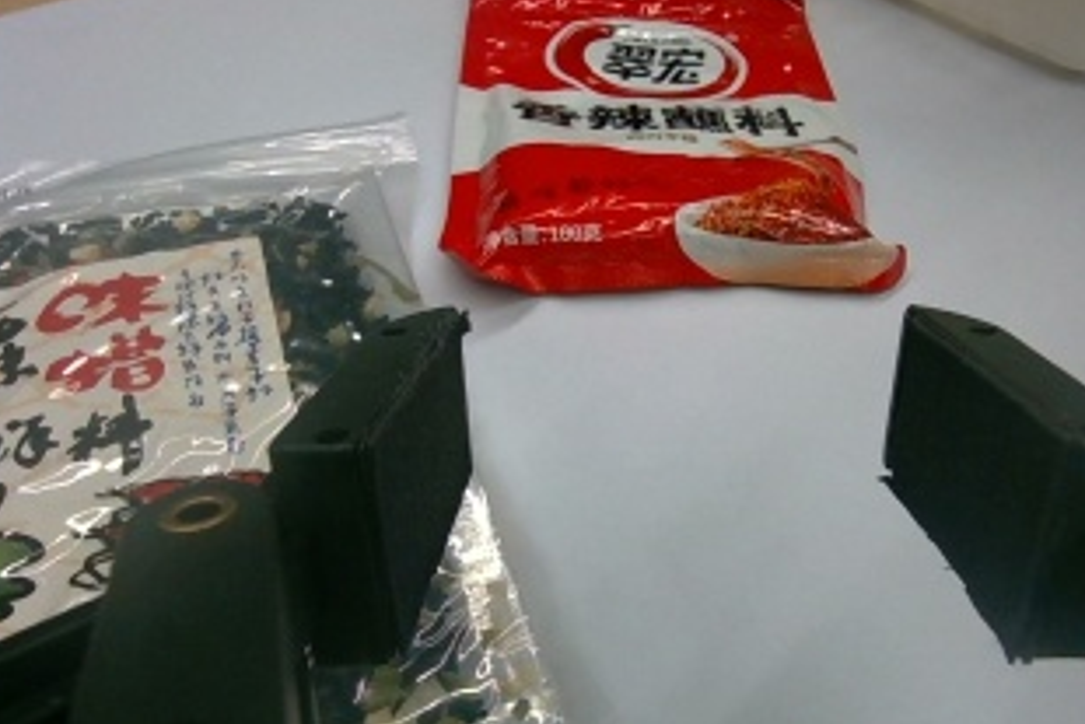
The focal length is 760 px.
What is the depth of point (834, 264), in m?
0.24
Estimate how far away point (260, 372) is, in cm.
19.0
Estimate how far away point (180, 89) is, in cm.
29.8
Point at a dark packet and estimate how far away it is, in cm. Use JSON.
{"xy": [71, 400], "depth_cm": 17.9}
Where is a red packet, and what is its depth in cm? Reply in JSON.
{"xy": [663, 138], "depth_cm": 27.8}
